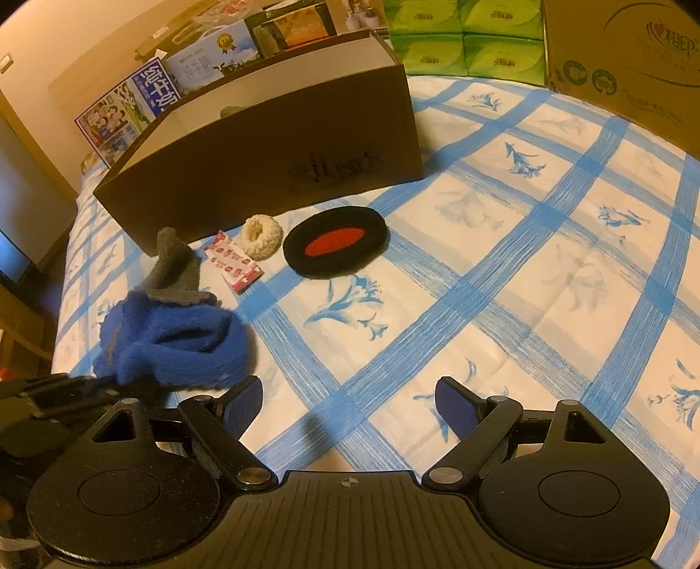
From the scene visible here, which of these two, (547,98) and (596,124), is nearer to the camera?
(596,124)

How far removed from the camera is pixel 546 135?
0.946 ft

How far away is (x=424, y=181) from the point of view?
11.43 inches

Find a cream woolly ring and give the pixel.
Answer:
[260, 237]

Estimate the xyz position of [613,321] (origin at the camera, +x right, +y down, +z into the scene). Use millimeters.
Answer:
(177, 13, 168)

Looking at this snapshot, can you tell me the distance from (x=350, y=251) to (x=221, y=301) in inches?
4.87

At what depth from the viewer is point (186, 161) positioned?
0.844 ft

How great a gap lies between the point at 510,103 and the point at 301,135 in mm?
295

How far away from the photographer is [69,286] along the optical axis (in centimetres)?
41.8

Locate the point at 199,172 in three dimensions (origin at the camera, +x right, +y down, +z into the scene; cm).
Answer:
(-14.3, -12.3, 27.0)

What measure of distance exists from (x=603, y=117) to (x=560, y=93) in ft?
0.300

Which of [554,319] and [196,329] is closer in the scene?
[554,319]

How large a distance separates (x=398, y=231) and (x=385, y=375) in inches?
4.82

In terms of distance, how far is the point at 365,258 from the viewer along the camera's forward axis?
0.255m

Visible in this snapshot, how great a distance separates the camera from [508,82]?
377mm

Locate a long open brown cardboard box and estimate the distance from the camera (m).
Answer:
[271, 149], 0.259 m

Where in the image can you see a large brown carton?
(622,56)

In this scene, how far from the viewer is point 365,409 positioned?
0.190m

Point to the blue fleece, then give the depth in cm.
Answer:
[174, 345], 22.6 cm

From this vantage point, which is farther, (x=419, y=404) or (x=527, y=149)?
(x=527, y=149)

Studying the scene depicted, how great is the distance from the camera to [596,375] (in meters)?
0.155
